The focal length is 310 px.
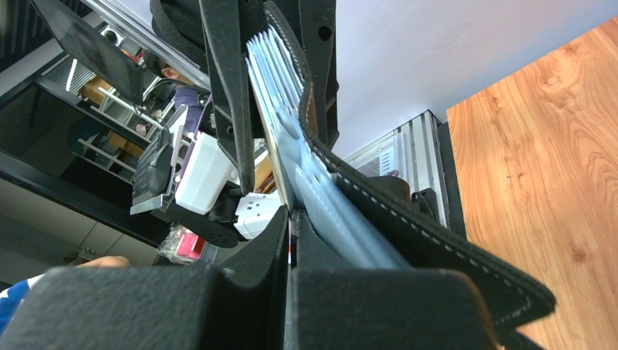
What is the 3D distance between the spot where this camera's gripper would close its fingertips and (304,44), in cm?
8.6

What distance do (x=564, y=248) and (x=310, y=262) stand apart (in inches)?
15.65

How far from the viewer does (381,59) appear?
1.977 ft

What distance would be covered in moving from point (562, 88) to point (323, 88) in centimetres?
48.2

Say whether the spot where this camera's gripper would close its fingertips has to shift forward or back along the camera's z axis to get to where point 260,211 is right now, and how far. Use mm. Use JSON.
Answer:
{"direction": "forward", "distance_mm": 318}

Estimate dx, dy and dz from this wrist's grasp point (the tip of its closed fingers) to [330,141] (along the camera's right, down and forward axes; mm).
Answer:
(21, -39, 47)

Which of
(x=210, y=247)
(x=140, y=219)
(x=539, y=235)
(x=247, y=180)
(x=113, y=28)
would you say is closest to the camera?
(x=247, y=180)

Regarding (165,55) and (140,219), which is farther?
(140,219)

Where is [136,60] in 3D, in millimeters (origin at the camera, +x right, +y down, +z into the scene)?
(-308, -205, 566)

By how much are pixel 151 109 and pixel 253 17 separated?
4444mm

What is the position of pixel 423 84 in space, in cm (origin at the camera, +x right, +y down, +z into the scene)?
(23.5, -17.8, 62.4)

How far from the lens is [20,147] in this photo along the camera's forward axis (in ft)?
11.705

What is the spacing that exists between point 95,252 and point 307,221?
4.537 meters

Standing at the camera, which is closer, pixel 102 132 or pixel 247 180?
pixel 247 180

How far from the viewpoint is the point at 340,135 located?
30.04 inches

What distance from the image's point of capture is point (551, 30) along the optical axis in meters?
0.509

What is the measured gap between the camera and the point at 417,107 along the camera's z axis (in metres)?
0.667

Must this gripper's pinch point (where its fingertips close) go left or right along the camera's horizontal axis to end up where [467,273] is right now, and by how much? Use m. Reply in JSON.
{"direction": "right", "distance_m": 0.044}

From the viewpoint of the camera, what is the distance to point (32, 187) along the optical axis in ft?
10.625

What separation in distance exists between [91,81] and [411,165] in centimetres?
424.6

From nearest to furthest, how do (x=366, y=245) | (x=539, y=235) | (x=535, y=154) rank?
1. (x=366, y=245)
2. (x=539, y=235)
3. (x=535, y=154)

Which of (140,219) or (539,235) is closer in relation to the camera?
(539,235)

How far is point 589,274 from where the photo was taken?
318mm

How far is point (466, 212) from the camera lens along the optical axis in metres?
0.464

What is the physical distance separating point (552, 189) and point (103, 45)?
0.700m

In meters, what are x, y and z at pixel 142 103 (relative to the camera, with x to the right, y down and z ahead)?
(-0.373, -0.159, 0.711)

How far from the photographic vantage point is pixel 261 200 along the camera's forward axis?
0.478 meters
